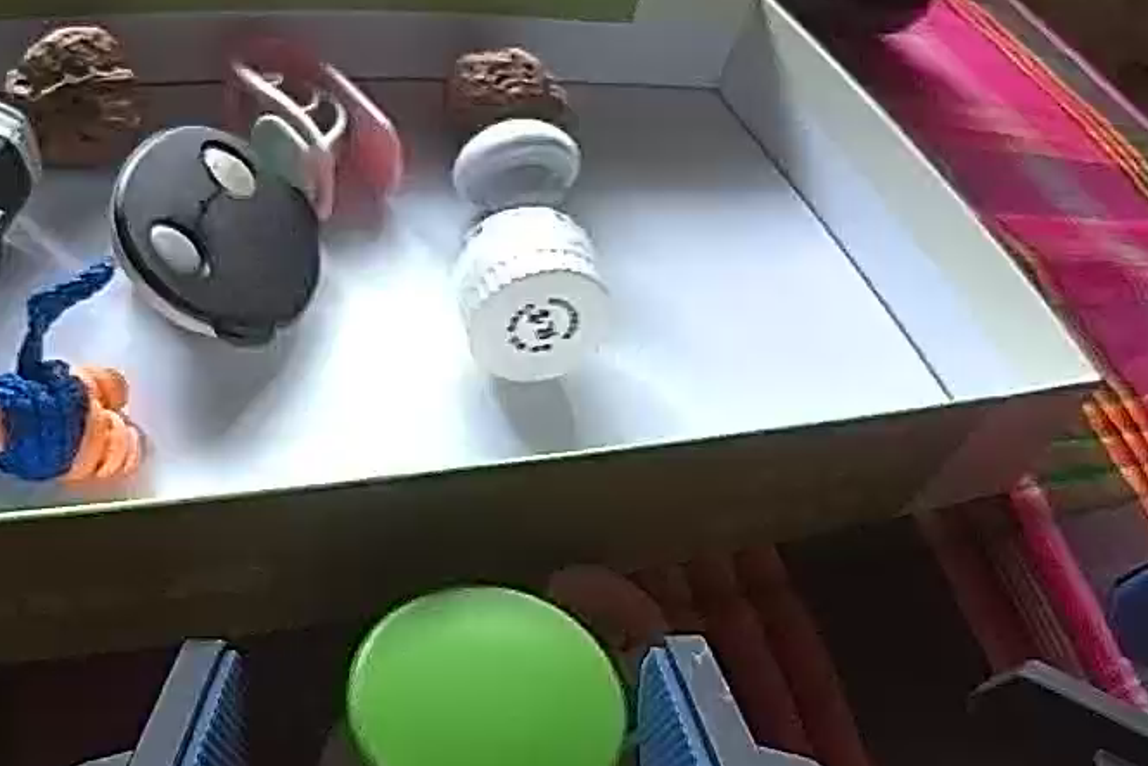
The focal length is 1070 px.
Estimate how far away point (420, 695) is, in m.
0.118
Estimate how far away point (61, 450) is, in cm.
14.7
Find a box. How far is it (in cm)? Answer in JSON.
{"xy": [832, 346], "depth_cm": 22.2}
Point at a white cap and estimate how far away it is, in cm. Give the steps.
Position in the image: (533, 306)
Endpoints: (503, 207), (557, 377)
Size in pixels = √((557 − 503)² + (377 − 207)²) = 178 px
True size ≈ 3.2 cm
Depth = focal length × true size ÷ size in pixels = 1070 × 3.2 ÷ 178 = 19.2 cm
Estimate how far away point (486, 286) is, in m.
0.178
